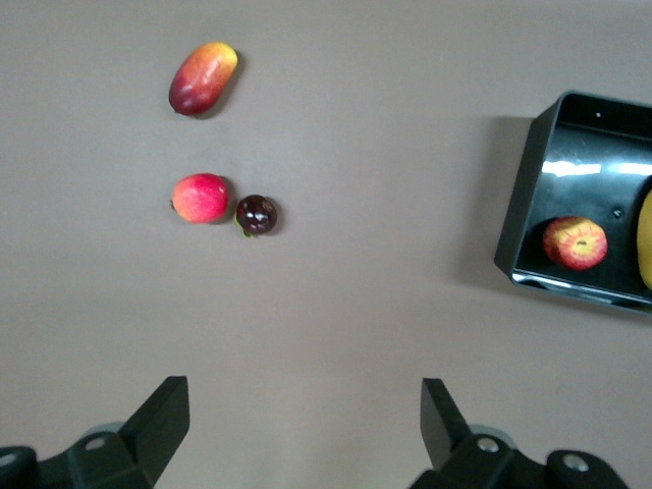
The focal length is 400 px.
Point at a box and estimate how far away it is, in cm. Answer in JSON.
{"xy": [525, 209], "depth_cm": 49.7}
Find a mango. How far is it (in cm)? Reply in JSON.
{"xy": [202, 77], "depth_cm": 55.3}
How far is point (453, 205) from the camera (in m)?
0.591
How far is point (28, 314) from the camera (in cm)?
68.6
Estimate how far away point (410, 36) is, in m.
0.568
